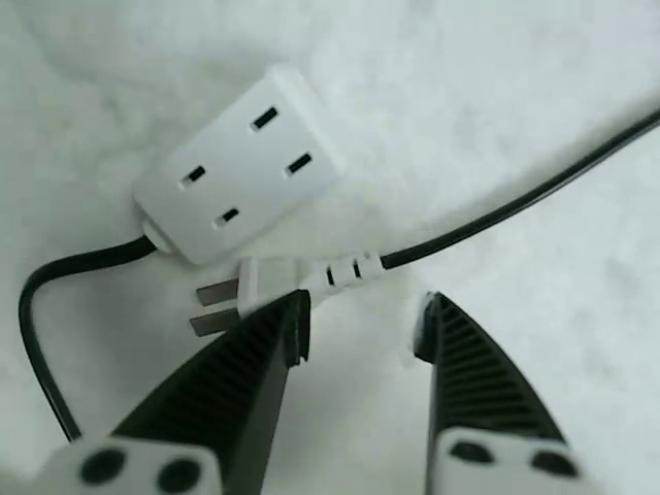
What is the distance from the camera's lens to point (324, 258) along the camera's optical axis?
137mm

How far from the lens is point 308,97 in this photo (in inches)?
4.67

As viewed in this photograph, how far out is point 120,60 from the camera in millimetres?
123

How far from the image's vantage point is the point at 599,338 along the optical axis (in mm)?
135

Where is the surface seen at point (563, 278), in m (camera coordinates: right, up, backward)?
(0.066, -0.010, -0.130)

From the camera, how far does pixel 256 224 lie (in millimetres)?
126

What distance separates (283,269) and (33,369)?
0.103m

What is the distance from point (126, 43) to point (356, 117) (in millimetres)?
62

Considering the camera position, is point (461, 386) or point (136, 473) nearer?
point (136, 473)

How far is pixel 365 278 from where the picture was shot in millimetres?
135

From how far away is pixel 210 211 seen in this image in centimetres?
12.6

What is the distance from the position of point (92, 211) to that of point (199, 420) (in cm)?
8.3

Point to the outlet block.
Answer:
[239,167]

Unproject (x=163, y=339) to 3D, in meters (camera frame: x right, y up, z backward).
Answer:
(-0.053, -0.033, -0.155)

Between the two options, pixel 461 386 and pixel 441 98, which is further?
pixel 441 98

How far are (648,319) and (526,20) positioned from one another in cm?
8.8

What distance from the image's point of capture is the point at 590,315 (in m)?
0.133

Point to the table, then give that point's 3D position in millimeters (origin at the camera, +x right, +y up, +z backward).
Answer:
(516, 83), at (46, 38, -113)

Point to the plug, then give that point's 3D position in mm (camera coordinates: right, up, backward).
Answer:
(277, 281), at (-13, -12, -135)
